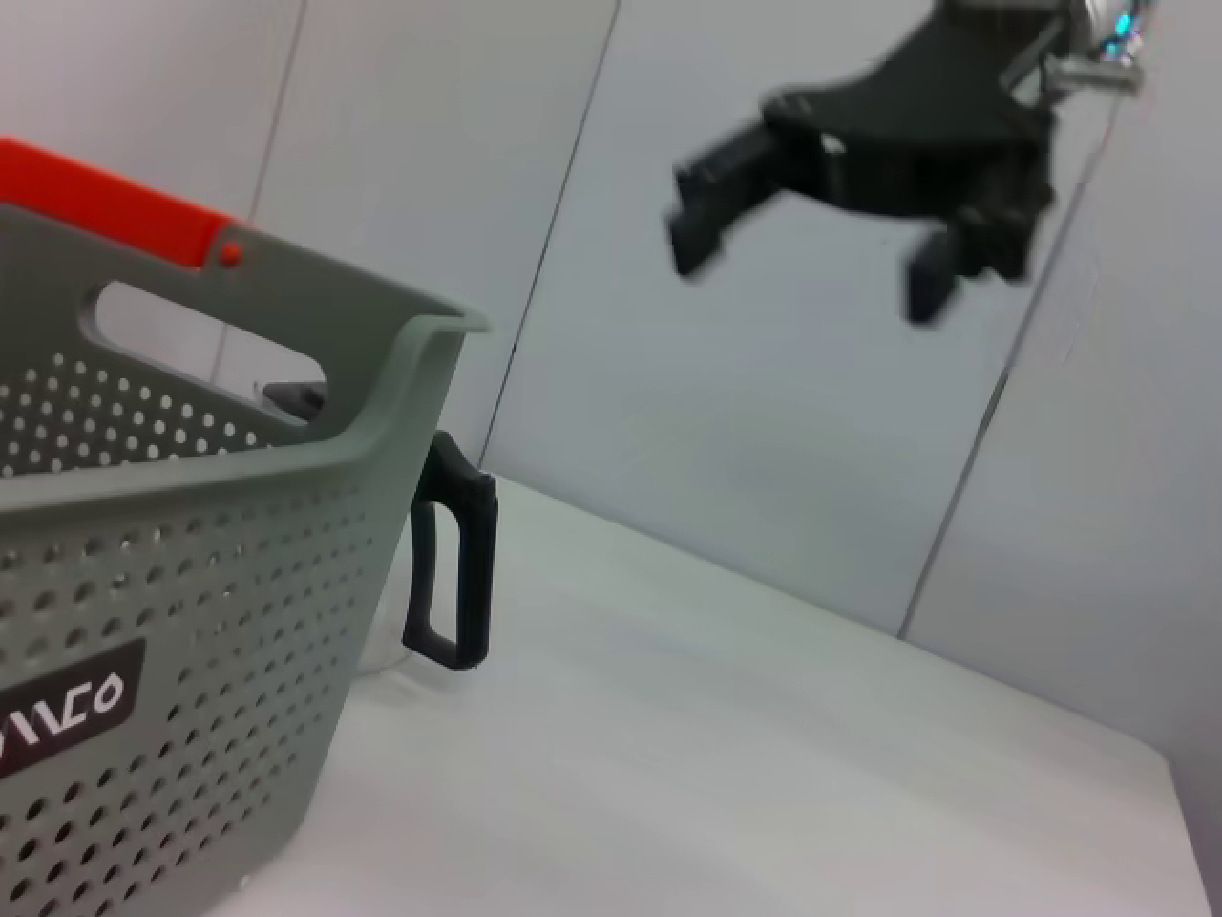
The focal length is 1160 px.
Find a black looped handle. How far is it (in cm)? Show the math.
Position in the image: (451, 482)
Opposite edges: (444, 665), (458, 449)
Size in the image = sqrt((458 - 444)^2 + (665 - 449)^2) = 216 px
True size: about 9.9 cm
Distance = focal length * true size / size in the image = 1160 * 9.9 / 216 = 53.2 cm
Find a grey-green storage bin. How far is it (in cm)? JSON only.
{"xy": [197, 539], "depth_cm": 26.9}
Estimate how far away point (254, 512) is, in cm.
28.7
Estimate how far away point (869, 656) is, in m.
0.817
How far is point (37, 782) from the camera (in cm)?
25.0
